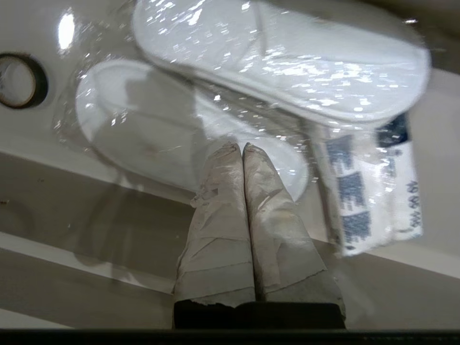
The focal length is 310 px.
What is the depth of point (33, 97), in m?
0.342
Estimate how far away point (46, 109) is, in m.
0.357
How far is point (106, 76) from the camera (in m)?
0.302
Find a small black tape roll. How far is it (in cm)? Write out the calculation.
Position in the image: (17, 83)
Edge pixels: (17, 53), (17, 109)
Span in the image = 109 − 53 = 56 px
Physical span ≈ 6.0 cm
Depth = focal length × physical span / span in the image = 310 × 6.0 / 56 = 33.2 cm
